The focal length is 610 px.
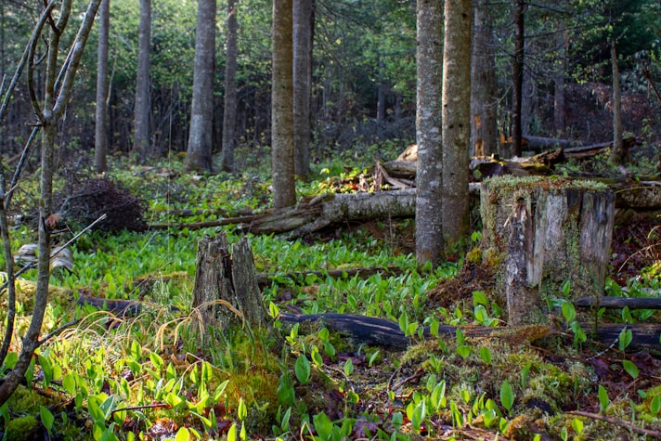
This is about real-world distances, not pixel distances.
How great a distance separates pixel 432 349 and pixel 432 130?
3.67 m

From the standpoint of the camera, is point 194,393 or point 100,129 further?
point 100,129

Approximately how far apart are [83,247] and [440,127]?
4.74m

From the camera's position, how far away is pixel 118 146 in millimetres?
29047

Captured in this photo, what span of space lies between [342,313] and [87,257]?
383 centimetres

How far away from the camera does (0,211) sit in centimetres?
191

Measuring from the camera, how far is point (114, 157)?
75.2ft

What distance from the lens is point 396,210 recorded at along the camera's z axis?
9.04 metres

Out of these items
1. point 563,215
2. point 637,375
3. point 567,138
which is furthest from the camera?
point 567,138

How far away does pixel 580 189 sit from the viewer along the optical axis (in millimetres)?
4680

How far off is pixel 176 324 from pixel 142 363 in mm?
377

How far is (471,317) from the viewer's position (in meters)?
4.53

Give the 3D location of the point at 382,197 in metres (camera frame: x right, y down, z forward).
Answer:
(0.74, -0.34, 9.02)

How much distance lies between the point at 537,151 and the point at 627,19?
400 inches

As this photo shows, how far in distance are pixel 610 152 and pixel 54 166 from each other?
1242 cm

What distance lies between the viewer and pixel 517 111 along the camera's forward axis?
43.2 feet

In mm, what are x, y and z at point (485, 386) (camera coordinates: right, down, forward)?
(818, 885, 3325)

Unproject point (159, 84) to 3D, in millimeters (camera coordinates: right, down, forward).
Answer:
(-8200, -6532, 28698)

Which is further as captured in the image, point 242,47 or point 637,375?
point 242,47

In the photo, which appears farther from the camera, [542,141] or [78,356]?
[542,141]

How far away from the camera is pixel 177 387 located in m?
2.81

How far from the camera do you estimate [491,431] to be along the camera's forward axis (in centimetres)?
294

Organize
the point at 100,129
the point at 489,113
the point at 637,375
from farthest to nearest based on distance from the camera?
the point at 100,129 > the point at 489,113 > the point at 637,375
